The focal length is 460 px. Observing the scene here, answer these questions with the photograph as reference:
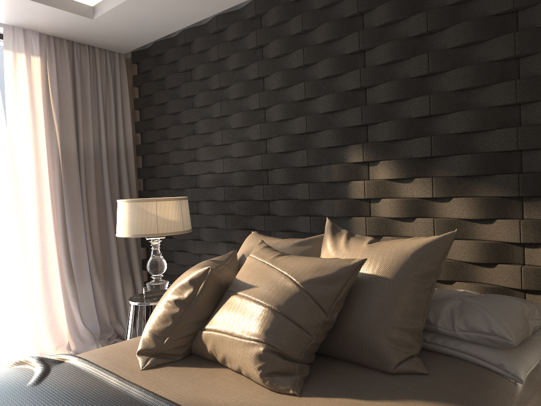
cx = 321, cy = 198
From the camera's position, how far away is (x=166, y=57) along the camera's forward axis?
145 inches

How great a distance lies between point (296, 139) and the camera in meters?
2.83

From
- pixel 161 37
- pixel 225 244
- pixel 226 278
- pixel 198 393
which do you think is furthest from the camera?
pixel 161 37

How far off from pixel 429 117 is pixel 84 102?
2.92 metres

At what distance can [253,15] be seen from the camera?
300cm

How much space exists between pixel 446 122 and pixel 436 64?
0.28 meters

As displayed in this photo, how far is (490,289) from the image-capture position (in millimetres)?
2089

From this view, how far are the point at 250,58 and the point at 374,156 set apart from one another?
120 cm

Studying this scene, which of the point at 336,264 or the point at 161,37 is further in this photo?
the point at 161,37

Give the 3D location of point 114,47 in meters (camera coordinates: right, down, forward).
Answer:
(-1.73, -1.26, 3.89)

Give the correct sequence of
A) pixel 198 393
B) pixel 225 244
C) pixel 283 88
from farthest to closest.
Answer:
1. pixel 225 244
2. pixel 283 88
3. pixel 198 393

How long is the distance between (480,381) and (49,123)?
135 inches

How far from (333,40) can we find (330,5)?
20 centimetres

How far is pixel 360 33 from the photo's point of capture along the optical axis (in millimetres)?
2471

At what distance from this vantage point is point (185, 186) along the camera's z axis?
3.61 metres

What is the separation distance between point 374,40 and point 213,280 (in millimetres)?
1488

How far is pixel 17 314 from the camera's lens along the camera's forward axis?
3.34 metres

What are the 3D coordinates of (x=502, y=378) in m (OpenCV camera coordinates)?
(0.61, 0.61, 1.58)

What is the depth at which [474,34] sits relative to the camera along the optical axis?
2074mm

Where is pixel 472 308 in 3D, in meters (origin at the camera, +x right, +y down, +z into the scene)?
(0.57, 0.42, 1.75)

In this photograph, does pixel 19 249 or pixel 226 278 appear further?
pixel 19 249

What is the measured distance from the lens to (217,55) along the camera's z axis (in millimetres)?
3257
